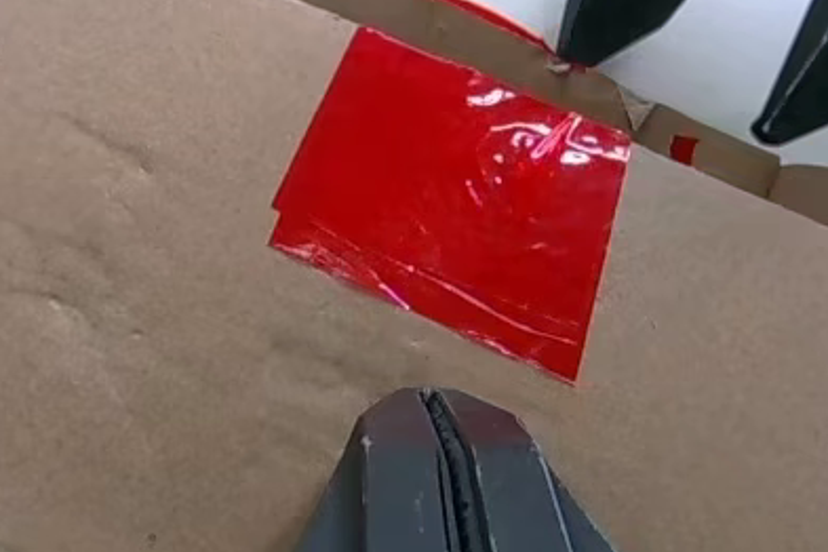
Vertical direction of the red tape at pixel x=443, y=190 from the cardboard at pixel x=34, y=342 in the frame: up
from the camera's view, the cardboard at pixel x=34, y=342 is, relative to the red tape at pixel x=443, y=190, on the left.
